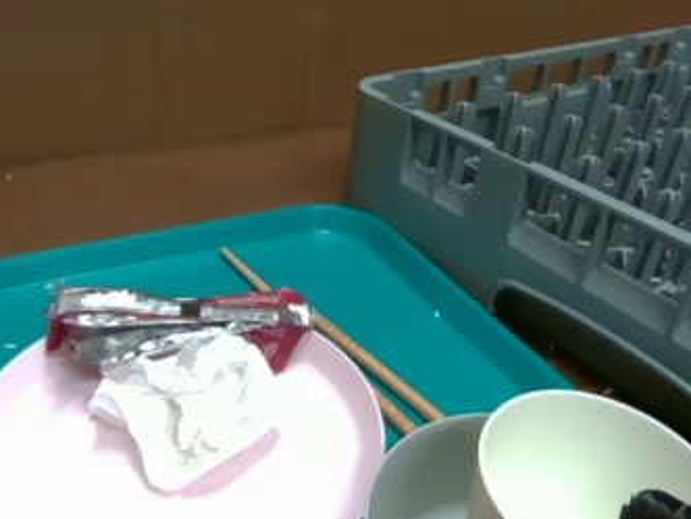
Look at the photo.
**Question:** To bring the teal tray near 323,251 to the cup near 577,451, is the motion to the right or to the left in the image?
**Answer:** right

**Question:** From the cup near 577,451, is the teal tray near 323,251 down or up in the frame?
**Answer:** up

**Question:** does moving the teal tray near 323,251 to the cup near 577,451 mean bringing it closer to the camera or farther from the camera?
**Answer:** closer

